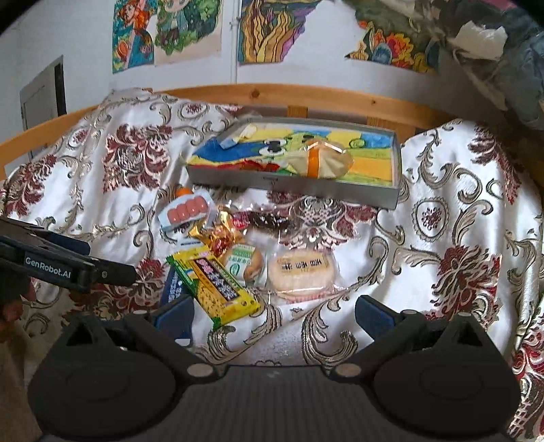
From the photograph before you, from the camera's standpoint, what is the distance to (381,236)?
0.950 feet

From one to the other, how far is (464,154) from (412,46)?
1.156 ft

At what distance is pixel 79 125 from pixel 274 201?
1.656 ft

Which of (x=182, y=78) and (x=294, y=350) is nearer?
(x=294, y=350)

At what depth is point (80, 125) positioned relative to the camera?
1.358 ft

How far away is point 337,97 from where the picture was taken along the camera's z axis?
49.7 centimetres

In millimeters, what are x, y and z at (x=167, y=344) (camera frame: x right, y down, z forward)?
(-32, 33, 65)

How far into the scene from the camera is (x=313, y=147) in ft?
0.96

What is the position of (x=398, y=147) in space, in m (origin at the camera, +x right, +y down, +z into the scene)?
(0.227, -0.164, 0.406)

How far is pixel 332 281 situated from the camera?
258 mm

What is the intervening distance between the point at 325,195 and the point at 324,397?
0.32 meters

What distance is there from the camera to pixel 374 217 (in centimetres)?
32.7

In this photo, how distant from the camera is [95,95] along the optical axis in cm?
74.6

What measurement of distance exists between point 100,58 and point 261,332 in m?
1.15

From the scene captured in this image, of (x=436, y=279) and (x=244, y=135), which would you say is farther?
(x=244, y=135)

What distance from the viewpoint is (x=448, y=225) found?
0.26m

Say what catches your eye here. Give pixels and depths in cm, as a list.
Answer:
- wrapped bread roll [319,158]: 29.9 cm
- grey tray [292,187]: 35.6 cm
- red packet [258,167]: 37.2 cm
- yellow bar [214,284]: 25.3 cm
- round rice cracker [301,272]: 26.9 cm
- gold wrapper [217,235]: 32.5 cm

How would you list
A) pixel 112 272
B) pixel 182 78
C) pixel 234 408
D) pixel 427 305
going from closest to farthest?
pixel 234 408
pixel 112 272
pixel 427 305
pixel 182 78
